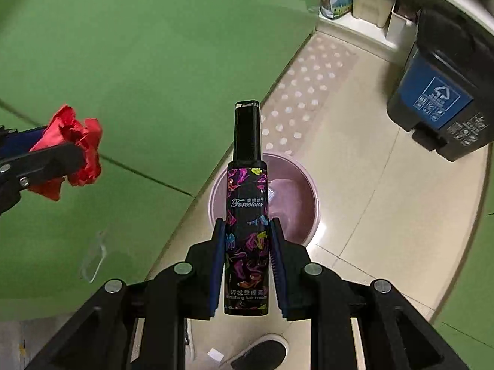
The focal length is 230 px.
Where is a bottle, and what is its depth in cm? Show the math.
Pixel: (246, 224)
Edge pixels: (226, 207), (268, 208)
Size in the image = √((268 - 226)² + (208 - 207)²) = 42 px
Physical size ≈ 2.1 cm
Distance = focal length × physical size / size in the image = 230 × 2.1 / 42 = 11.5 cm
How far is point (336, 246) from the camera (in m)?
0.620
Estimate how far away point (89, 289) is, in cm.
39.8
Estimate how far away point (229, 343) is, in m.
0.589
